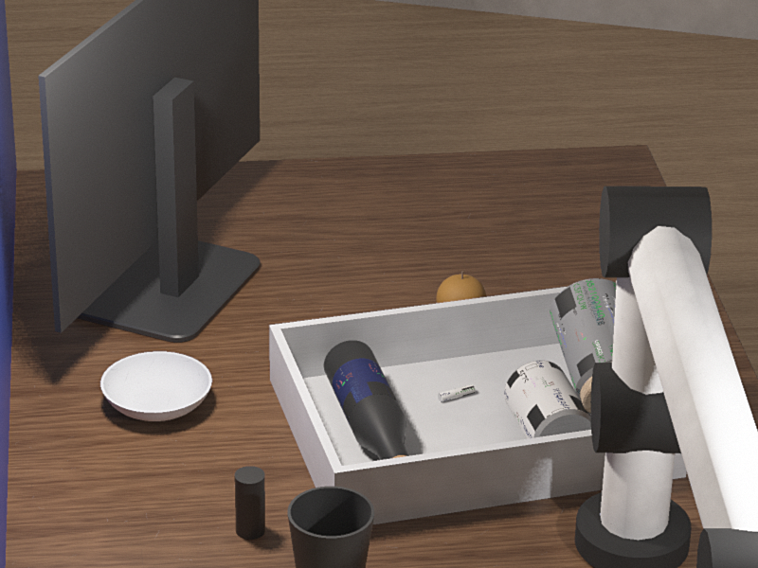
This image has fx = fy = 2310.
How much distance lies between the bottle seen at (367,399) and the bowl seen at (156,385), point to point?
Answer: 0.9 ft.
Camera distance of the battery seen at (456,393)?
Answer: 8.7 ft.
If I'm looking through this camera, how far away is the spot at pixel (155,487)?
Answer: 8.3 ft.
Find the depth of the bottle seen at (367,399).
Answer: 8.4 ft.
